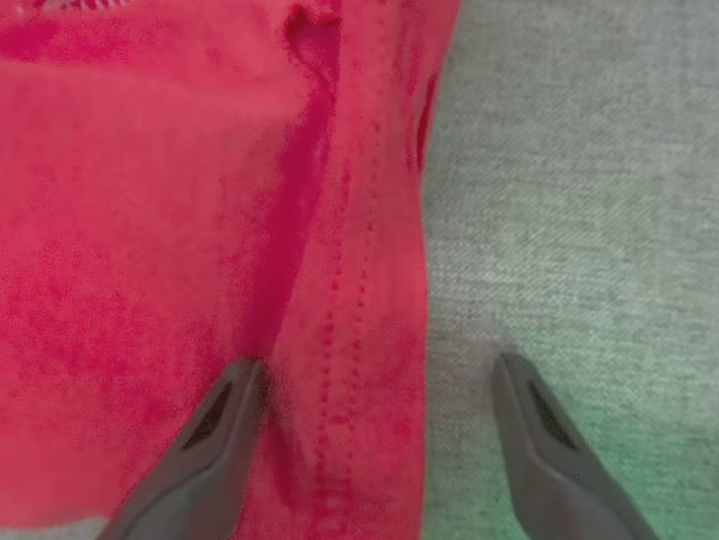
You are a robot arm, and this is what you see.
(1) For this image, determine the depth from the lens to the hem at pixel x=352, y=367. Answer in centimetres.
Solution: About 9.6 centimetres
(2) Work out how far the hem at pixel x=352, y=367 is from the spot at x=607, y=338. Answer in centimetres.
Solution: About 4.6 centimetres
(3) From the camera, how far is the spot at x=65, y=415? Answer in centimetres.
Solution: About 10.3 centimetres
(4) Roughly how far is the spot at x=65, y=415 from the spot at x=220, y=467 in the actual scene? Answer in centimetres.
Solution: About 4.3 centimetres
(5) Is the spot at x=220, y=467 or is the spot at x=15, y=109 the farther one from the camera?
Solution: The spot at x=15, y=109
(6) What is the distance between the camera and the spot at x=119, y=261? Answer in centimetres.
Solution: About 10.5 centimetres
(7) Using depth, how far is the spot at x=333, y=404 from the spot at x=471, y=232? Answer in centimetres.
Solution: About 4.0 centimetres
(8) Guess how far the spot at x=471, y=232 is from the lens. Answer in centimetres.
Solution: About 10.4 centimetres
